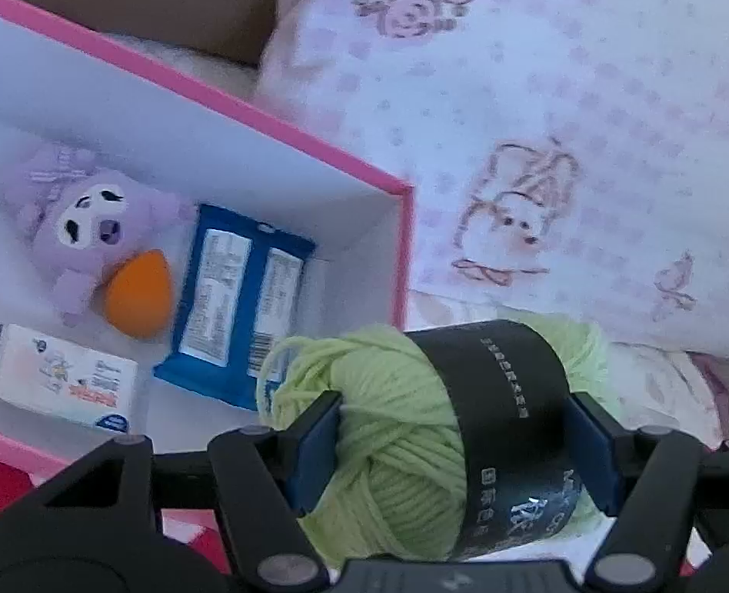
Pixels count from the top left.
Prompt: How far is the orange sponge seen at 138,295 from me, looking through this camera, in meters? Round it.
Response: I'd say 0.31m.

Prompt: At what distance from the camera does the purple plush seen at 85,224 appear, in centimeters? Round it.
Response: Roughly 30cm.

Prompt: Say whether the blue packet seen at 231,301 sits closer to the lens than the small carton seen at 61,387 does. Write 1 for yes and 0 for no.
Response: 0

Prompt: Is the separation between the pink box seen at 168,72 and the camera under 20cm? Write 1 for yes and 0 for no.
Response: 0

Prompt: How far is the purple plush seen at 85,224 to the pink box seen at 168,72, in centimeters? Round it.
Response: Roughly 10cm in a straight line.

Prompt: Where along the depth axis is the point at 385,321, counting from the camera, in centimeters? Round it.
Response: Roughly 31cm from the viewpoint.

